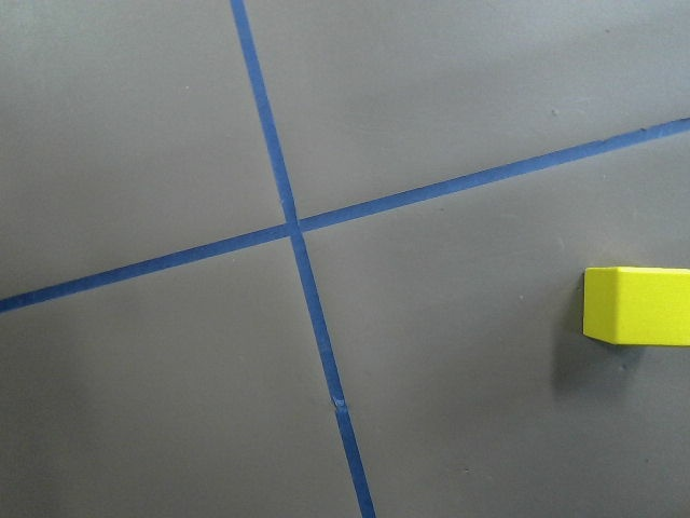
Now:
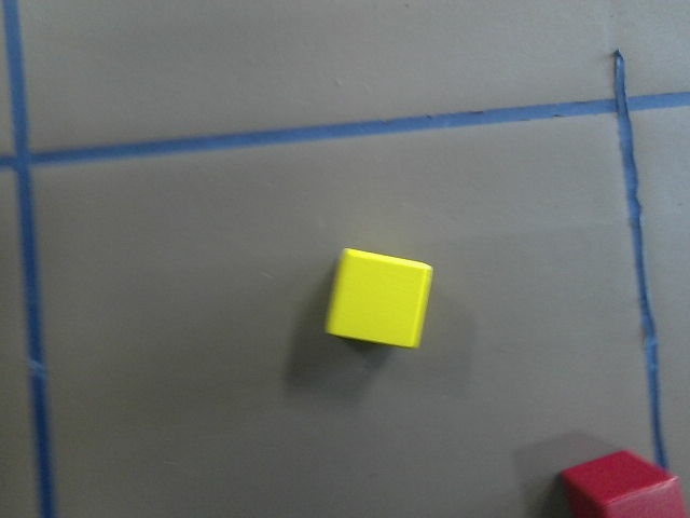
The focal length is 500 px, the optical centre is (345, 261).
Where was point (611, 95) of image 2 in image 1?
out of view
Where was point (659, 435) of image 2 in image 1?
out of view
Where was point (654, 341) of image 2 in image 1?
out of view
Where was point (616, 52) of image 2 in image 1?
out of view
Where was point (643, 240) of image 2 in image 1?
out of view
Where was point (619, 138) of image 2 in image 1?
out of view
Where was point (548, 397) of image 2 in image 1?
out of view
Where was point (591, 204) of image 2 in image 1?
out of view
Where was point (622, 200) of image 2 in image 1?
out of view
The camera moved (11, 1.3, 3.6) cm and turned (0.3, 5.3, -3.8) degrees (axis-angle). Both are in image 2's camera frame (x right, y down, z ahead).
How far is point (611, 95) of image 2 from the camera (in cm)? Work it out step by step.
Same point in image 1: out of view, so can't triangulate
Depth by eye ≈ 35.9 cm
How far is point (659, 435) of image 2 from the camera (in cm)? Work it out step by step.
Same point in image 1: out of view, so can't triangulate
Depth by eye ≈ 35.8 cm
